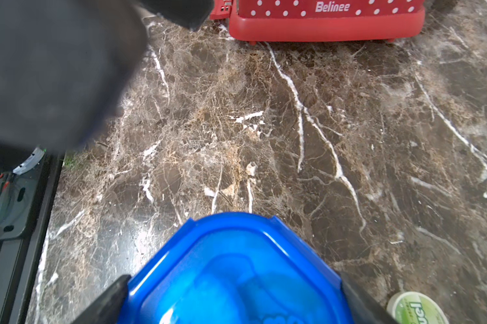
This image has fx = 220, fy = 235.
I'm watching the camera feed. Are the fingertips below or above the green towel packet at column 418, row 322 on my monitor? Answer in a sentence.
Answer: In the photo, the fingertips are above the green towel packet at column 418, row 322.
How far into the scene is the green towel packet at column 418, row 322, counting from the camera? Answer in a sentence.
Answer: I'd say 18.7 cm.
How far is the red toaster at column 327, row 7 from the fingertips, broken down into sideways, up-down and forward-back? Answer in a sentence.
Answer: You'd move 12.1 cm right, 12.8 cm up and 28.1 cm forward.
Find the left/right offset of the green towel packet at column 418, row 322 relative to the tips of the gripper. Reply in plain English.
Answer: For the green towel packet at column 418, row 322: 15.7 cm right.
